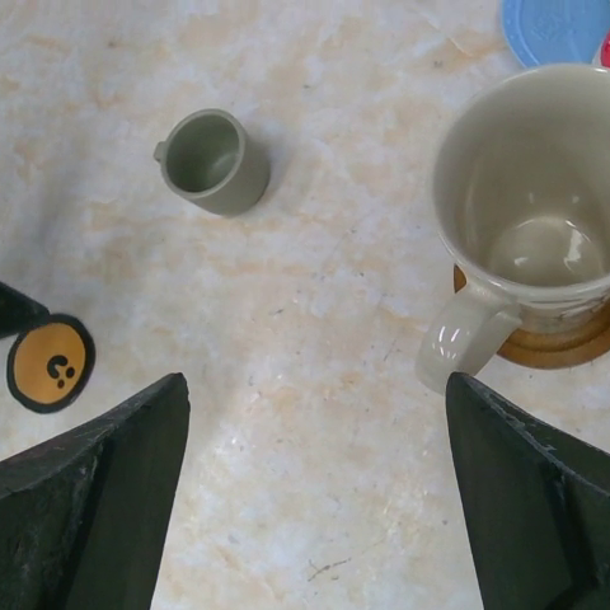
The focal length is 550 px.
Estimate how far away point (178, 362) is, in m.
0.411
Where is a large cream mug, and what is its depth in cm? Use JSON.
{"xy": [562, 174], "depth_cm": 27.2}
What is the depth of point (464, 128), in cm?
22.3
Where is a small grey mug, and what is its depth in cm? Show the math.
Location: (214, 162)
Endpoints: (176, 126), (253, 203)
Apparent span = sqrt((253 - 176)^2 + (203 - 126)^2) = 109 px
Actual span: about 7.6 cm
Distance from the camera = focal length * actual span / apparent span = 550 * 7.6 / 109 = 38.3 cm
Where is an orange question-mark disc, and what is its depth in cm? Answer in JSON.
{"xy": [52, 352], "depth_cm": 45.0}
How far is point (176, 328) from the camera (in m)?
0.417
